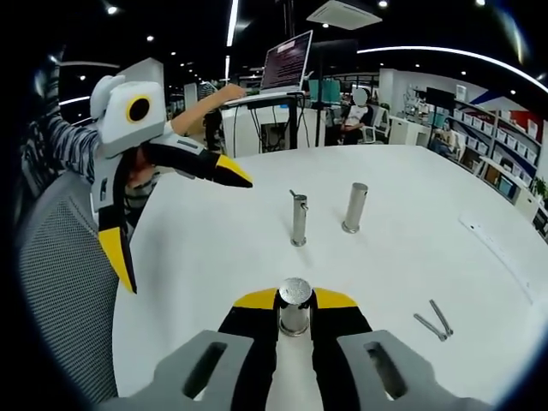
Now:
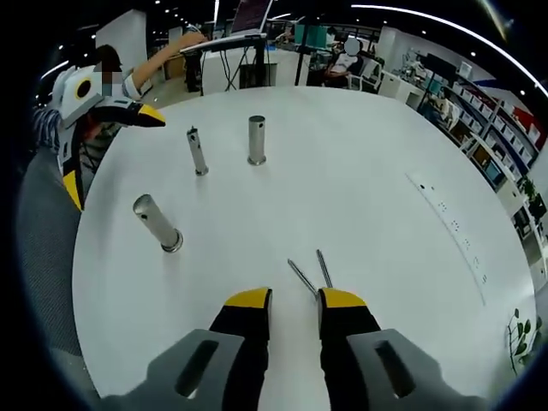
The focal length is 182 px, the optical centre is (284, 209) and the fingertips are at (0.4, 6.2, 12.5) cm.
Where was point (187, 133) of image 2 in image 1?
[295, 199]
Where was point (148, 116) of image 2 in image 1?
[230, 172]
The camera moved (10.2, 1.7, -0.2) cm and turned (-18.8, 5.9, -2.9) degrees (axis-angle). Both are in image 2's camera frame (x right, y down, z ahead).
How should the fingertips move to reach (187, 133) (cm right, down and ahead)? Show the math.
Same point in image 1: (295, 199)
Lens distortion: too large to triangulate
Estimated depth ≈ 16.9 cm
Right of the camera ≈ -10.8 cm
Down from the camera ≈ -8.6 cm
From the fingertips = (right, down, depth) - fingertips = (-10.8, -8.6, 16.9) - (0.4, 6.2, 12.5) = (-11.2, -14.8, 4.4) cm
If I closed now, would that point be between the fingertips? no
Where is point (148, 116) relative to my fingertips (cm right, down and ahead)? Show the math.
Same point in image 1: (230, 172)
Lens distortion: too large to triangulate
Estimated depth ≈ 16.4 cm
Right of the camera ≈ -17.9 cm
Down from the camera ≈ -12.2 cm
From the fingertips = (right, down, depth) - fingertips = (-17.9, -12.2, 16.4) - (0.4, 6.2, 12.5) = (-18.3, -18.4, 3.9) cm
If I closed now, would that point be between the fingertips? no
